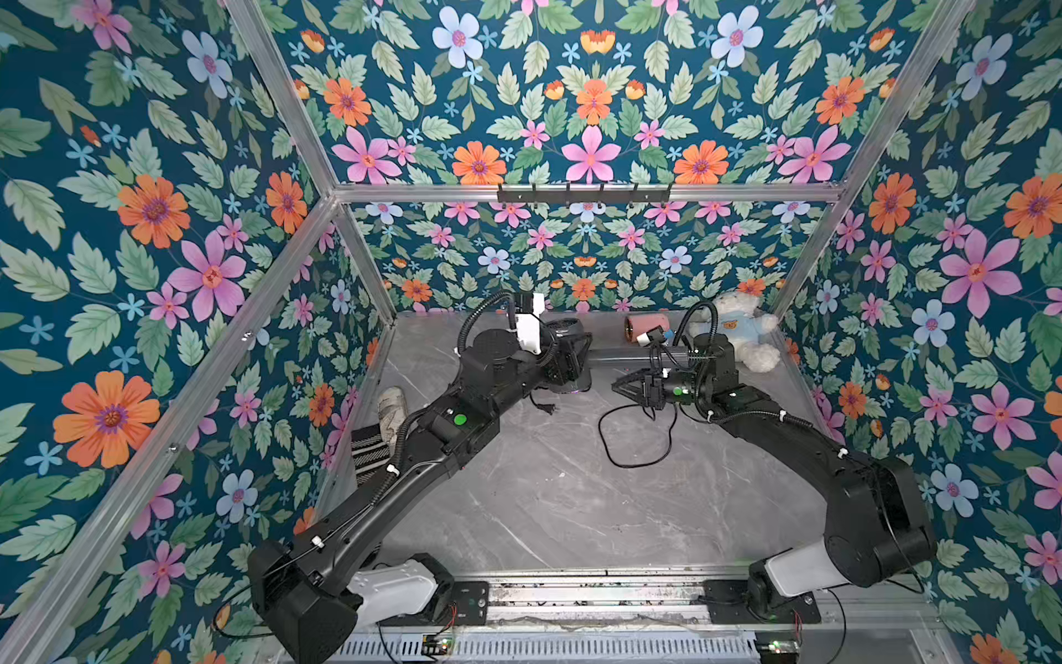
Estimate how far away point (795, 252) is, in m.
1.097
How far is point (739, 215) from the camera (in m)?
1.018
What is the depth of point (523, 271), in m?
1.157
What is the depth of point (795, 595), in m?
0.614
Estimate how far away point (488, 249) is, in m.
1.085
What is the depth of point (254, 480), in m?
0.749
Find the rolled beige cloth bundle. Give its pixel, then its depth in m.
(391, 403), 0.991 m
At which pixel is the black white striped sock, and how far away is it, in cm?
(362, 445), 95.0 cm
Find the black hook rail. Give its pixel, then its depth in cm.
(568, 196), 93.4 cm
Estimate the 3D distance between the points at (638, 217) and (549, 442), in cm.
59.8
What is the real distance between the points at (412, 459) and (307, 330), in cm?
61.4
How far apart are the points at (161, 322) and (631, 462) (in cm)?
86.3
